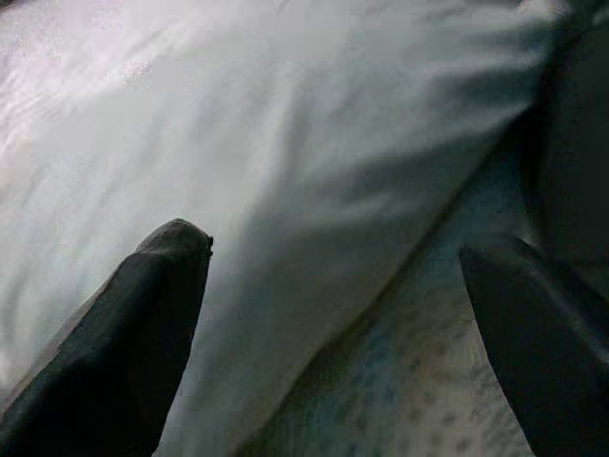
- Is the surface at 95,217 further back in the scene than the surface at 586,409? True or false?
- true
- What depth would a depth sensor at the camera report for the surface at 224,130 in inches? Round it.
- ~8 in
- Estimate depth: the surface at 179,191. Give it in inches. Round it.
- ~7 in
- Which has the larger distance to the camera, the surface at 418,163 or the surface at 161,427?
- the surface at 418,163
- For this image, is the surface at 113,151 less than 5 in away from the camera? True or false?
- false
